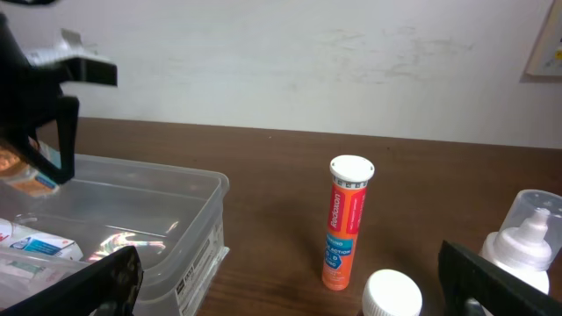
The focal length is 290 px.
[request] Scanning the photo from right to left, which object comes up first: the white bottle at (522, 247) or the white cap at (391, 293)?
[reply] The white bottle
[request] Is it wrong to say the white cap at (391, 293) isn't to the left of the white bottle at (522, 247)?
[reply] Yes
